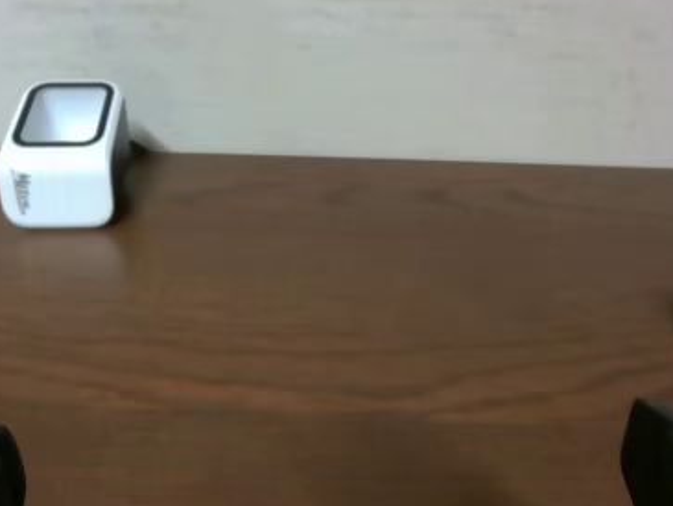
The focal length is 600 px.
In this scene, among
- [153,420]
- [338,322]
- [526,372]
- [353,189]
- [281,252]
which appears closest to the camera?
[153,420]

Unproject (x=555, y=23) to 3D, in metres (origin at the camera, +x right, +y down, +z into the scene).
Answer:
(0.195, -0.206, 0.541)

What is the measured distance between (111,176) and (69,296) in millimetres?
108

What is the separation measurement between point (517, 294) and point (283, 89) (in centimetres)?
29.6

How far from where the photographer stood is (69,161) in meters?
0.441

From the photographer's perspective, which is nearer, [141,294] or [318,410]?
[318,410]

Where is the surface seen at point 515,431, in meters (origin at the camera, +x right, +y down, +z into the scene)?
(0.093, 0.093, 0.318)

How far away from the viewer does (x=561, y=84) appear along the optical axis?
1.875ft

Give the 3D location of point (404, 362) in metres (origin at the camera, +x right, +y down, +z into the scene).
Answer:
(0.040, 0.065, 0.359)

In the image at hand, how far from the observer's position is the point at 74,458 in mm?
288

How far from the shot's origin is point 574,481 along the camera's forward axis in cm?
29.3

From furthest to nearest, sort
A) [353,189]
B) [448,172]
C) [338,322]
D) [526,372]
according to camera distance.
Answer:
[448,172]
[353,189]
[338,322]
[526,372]

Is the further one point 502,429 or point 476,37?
point 476,37

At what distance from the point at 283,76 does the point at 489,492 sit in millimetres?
415

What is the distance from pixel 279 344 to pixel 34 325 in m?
0.157

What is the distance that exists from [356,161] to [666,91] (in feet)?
0.981

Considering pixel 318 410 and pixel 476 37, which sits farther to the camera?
pixel 476 37

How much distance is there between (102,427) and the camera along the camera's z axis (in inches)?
12.03

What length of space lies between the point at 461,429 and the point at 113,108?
1.210 feet

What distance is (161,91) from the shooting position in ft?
1.877

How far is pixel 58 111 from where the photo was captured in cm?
48.0

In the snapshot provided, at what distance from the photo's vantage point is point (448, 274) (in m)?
0.441

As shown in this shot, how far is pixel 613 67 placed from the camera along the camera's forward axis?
56.4 cm
